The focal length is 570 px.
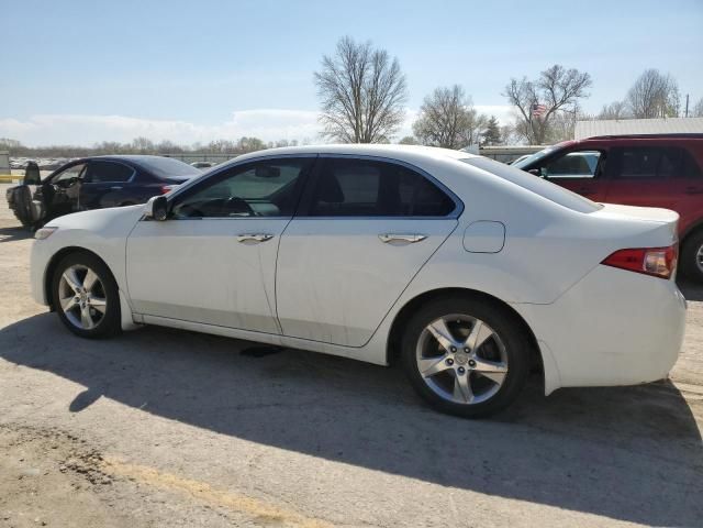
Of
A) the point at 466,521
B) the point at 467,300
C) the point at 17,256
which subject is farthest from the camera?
the point at 17,256

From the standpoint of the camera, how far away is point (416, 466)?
2936mm

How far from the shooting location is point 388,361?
3656mm

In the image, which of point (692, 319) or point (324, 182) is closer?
point (324, 182)

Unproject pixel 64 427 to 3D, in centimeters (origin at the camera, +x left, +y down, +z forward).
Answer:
(167, 95, 331)

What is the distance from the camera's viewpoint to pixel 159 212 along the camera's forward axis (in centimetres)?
421

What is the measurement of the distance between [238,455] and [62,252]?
9.07 ft

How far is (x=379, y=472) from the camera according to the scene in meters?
2.88

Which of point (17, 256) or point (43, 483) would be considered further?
point (17, 256)

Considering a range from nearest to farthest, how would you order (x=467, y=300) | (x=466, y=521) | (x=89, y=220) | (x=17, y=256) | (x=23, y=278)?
(x=466, y=521)
(x=467, y=300)
(x=89, y=220)
(x=23, y=278)
(x=17, y=256)

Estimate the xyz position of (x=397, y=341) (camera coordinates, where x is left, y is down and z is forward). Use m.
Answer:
(-0.30, 0.50, 3.69)

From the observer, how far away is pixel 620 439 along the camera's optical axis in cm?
323

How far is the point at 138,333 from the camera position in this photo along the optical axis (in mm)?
4934

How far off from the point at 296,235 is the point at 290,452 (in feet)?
4.51

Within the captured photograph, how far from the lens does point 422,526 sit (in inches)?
97.0

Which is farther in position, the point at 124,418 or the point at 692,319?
the point at 692,319

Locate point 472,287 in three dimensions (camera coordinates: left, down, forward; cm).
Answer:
(-69, 13, 322)

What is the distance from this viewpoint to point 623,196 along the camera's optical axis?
7.11 metres

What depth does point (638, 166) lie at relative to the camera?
720 cm

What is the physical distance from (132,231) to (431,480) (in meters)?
2.96

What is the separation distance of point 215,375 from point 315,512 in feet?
5.83

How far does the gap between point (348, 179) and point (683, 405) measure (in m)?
2.60

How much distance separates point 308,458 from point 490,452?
98 cm
